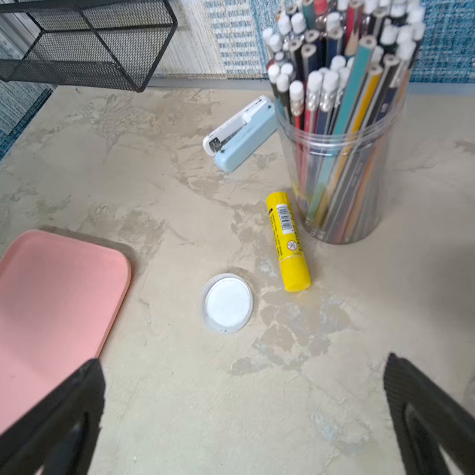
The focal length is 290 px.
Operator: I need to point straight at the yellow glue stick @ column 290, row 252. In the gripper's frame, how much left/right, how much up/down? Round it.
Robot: right: 4 cm and down: 7 cm
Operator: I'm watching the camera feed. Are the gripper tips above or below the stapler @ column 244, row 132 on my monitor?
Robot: below
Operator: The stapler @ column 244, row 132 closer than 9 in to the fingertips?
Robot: no
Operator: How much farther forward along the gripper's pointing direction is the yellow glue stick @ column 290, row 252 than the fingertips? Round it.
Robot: about 17 cm
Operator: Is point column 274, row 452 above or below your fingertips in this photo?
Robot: below
